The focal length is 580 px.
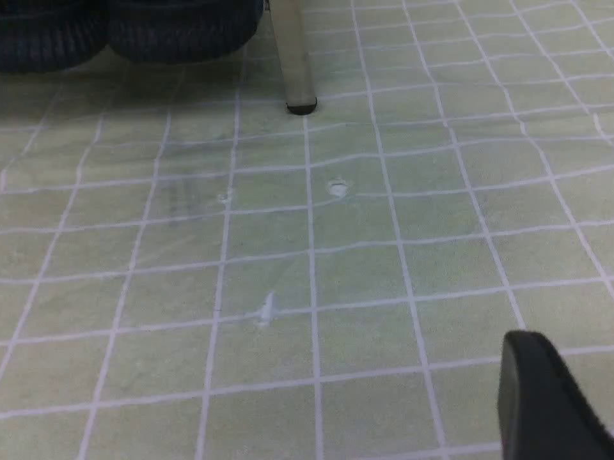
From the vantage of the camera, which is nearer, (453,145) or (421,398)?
(421,398)

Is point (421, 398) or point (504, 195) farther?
point (504, 195)

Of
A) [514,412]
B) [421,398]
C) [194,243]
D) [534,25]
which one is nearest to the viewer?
[514,412]

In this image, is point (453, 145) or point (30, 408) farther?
point (453, 145)

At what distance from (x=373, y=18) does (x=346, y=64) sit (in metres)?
0.094

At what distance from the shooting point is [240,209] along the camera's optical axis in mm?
354

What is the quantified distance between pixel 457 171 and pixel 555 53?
0.182 m

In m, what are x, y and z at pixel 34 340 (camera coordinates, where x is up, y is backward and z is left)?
(-0.055, -0.295, 0.134)

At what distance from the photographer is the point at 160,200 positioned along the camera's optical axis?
369 mm

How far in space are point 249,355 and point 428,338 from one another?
0.084m

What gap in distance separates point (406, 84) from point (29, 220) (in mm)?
280

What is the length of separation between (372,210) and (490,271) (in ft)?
0.263

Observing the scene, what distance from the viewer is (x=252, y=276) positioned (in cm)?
31.1

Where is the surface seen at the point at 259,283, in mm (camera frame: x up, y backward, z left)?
(-28, -307, 25)

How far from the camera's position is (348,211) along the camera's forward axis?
34.3cm

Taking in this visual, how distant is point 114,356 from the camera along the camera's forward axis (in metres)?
0.282

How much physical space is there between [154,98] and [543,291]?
1.094 feet

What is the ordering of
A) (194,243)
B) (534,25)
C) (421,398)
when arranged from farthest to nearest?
(534,25) → (194,243) → (421,398)

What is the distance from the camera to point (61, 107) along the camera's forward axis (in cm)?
47.7

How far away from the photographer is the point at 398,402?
0.805 feet

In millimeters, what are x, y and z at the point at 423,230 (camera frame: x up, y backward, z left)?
(-1, -322, -66)

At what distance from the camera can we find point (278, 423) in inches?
9.67

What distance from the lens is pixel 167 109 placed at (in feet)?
1.498
